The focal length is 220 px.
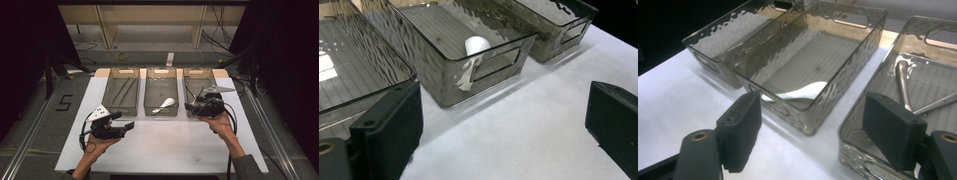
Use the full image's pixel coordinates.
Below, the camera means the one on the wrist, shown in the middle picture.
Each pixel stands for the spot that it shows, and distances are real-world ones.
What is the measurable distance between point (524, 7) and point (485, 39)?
0.083 metres

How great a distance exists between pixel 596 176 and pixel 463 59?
195mm

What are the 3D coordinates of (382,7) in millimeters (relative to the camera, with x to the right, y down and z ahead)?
(-129, -112, 296)

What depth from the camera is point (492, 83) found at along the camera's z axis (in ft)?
0.991

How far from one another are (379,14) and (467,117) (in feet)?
0.652

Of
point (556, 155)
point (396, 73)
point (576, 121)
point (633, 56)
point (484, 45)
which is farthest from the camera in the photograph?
point (633, 56)

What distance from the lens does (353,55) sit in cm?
30.4

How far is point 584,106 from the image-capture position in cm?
32.0

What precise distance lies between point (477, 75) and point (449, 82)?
0.297 ft

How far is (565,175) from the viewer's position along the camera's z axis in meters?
0.237

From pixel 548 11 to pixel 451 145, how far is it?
0.388 m

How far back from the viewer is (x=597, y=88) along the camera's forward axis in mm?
86

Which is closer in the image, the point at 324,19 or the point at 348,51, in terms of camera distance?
the point at 348,51

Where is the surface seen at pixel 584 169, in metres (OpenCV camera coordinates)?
(0.119, 0.089, 0.246)

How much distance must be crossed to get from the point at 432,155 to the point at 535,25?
25.2 centimetres

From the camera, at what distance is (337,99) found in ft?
0.816

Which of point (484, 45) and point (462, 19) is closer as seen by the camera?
point (484, 45)

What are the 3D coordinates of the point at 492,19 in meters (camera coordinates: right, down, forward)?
(0.023, -0.117, 0.358)

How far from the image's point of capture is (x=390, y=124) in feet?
0.223

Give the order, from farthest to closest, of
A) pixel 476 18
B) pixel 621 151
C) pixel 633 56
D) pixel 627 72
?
pixel 633 56 > pixel 627 72 > pixel 476 18 > pixel 621 151

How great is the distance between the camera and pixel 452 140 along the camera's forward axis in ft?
0.799

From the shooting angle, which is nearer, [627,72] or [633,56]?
[627,72]

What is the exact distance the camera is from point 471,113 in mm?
274
